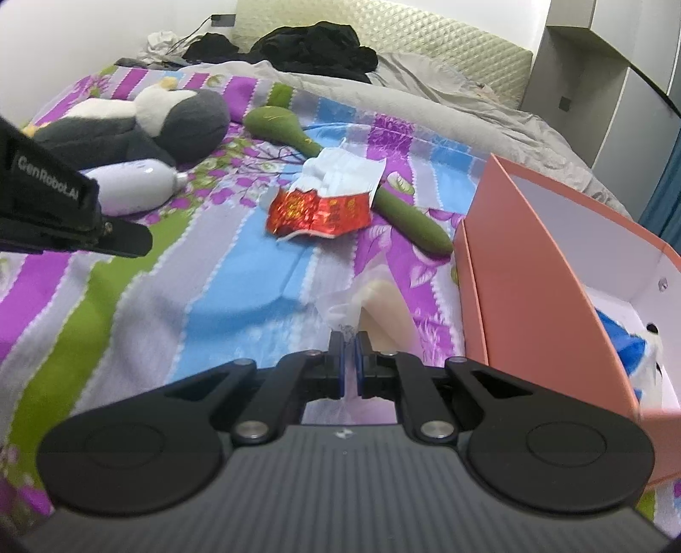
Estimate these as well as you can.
Input: Work out how far the white bottle at pixel [136, 186] is from the camera's viewpoint. (Unit: inches)
Output: 11.0
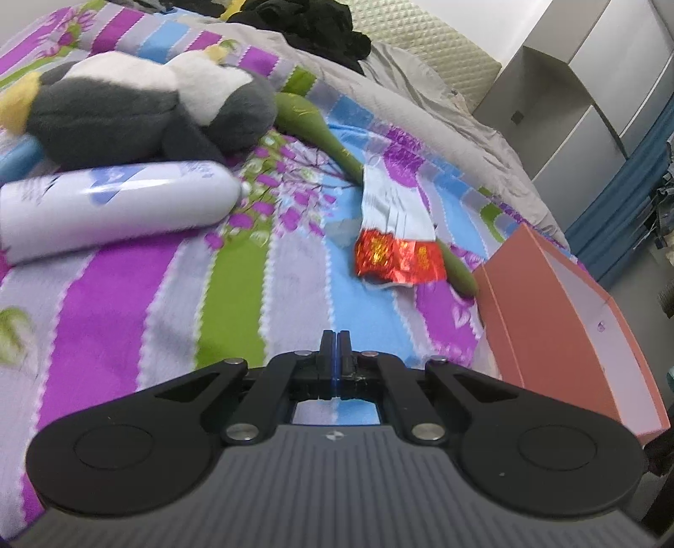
Input: Work out how far point [424, 144] is from the camera's viewpoint. (Unit: inches)
Output: 23.8
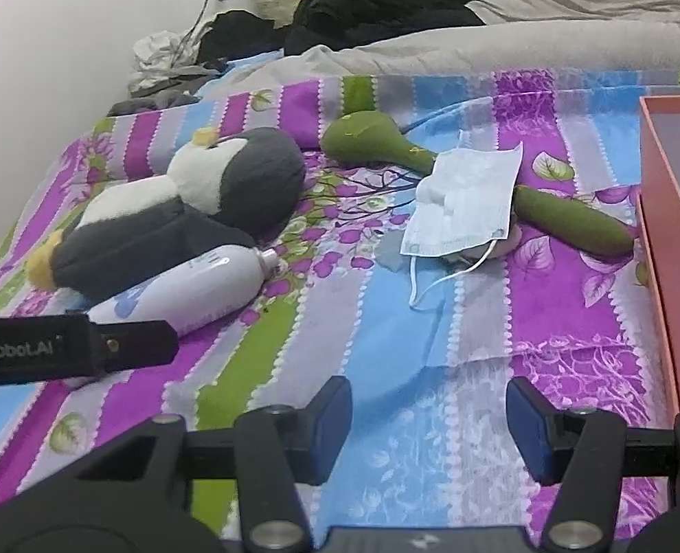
Input: Work out how far the white spray can at pixel [194, 285] is from the camera's viewpoint. (Unit: inches)
Output: 17.4
